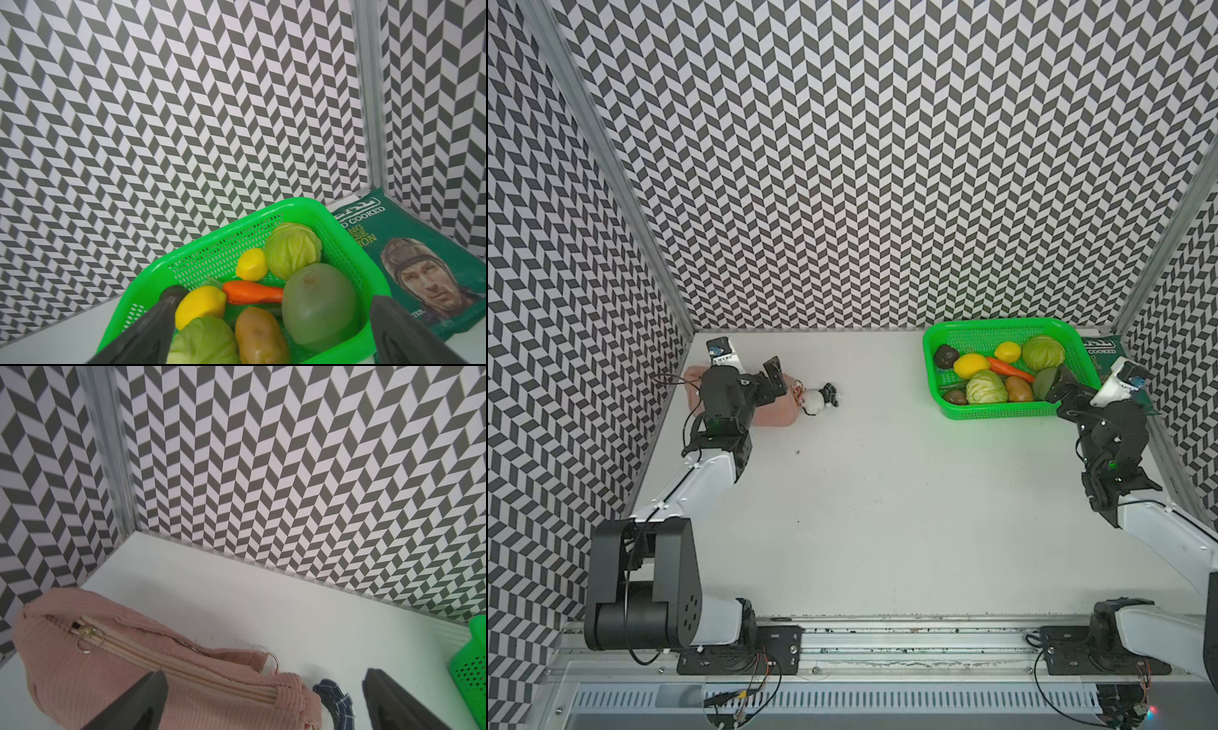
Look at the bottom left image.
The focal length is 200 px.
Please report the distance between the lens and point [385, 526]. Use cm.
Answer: 37.6 cm
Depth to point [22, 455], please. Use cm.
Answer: 25.3 cm
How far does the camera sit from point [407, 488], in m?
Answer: 0.331 m
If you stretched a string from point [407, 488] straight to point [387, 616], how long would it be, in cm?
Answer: 26.0 cm
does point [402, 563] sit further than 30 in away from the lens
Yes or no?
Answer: no
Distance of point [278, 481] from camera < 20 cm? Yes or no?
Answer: no
